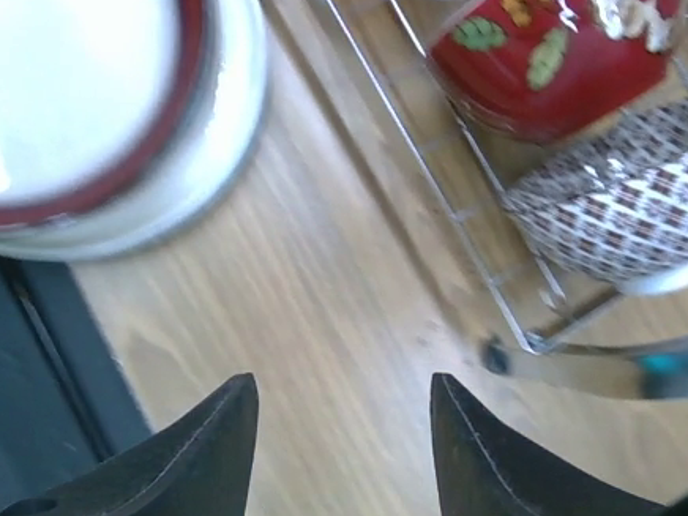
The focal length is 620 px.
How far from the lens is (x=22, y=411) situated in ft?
1.082

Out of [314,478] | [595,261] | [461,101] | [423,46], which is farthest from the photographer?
[423,46]

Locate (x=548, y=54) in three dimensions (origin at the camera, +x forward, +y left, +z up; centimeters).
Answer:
(23.3, -7.6, 7.5)

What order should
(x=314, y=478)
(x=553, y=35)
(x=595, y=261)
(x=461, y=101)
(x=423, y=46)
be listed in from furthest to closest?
(x=423, y=46)
(x=314, y=478)
(x=461, y=101)
(x=595, y=261)
(x=553, y=35)

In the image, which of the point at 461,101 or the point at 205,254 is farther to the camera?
the point at 205,254

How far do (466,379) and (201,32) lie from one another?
0.229m

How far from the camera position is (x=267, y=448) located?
0.338 meters

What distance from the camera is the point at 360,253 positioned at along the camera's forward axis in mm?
354

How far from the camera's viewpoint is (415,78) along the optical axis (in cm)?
36.5

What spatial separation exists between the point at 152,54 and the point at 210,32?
0.033 meters

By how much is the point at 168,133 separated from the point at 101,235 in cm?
5.9

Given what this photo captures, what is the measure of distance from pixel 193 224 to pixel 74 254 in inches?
2.52

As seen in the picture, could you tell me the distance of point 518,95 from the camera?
0.248 meters

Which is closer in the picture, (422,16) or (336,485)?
(336,485)

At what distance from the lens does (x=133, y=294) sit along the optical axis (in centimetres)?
34.1

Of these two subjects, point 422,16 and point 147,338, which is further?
point 422,16

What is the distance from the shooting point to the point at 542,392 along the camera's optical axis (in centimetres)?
35.4

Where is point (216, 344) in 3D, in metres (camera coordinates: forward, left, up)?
(0.342, 0.070, -0.048)

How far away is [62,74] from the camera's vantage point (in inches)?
12.65

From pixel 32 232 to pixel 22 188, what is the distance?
0.085ft

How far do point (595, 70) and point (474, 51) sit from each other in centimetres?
4.6

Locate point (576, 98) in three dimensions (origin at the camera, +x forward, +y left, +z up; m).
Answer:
(0.242, -0.091, 0.062)

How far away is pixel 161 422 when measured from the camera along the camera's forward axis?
0.336 m
